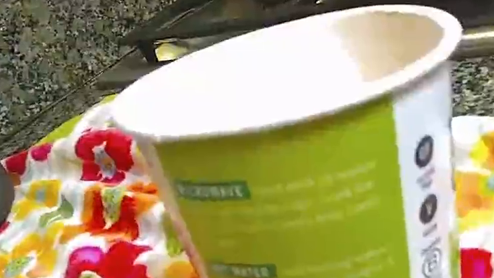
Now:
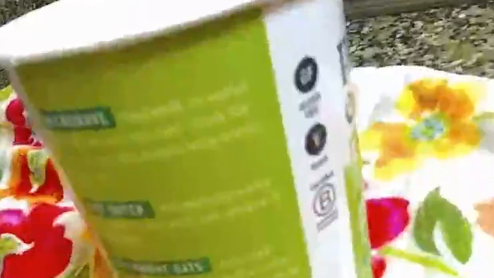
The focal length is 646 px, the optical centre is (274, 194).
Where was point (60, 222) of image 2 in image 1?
[141, 261]
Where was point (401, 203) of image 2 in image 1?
[484, 255]
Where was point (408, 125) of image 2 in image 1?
[483, 175]
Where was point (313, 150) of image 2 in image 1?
[426, 218]
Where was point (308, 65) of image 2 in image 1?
[426, 142]
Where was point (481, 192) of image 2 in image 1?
out of view
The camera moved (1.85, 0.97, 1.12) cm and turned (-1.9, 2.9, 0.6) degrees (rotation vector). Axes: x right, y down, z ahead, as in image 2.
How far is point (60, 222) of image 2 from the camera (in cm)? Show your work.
Match in image 1: (141, 261)
Lens distortion: small
With the camera's turn undone = (141, 261) rotated by (1.9, -2.9, -0.6) degrees = (108, 242)
Shift in x = 108 - 60 = 48 px
Pixels from centre = 108 - 274 = -166 px
Depth = (focal length · move right - pixels from centre · move ahead) / shift = (646 · 1.85 - (-166) · 1.12) / 48 = (1195.1 - (-185.92)) / 48 = 1381.02 / 48 = 28.8 cm
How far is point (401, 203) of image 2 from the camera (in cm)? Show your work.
Match in image 1: (484, 255)
Lens distortion: small
With the camera's turn undone = (484, 255) rotated by (1.9, -2.9, -0.6) degrees = (448, 231)
Shift in x = 448 - 401 = 47 px
Pixels from centre = 448 - 274 = 174 px
Depth = (focal length · move right - pixels from centre · move ahead) / shift = (646 · 1.85 - 174 · 1.12) / 47 = (1195.1 - 194.88) / 47 = 1000.22 / 47 = 21.3 cm
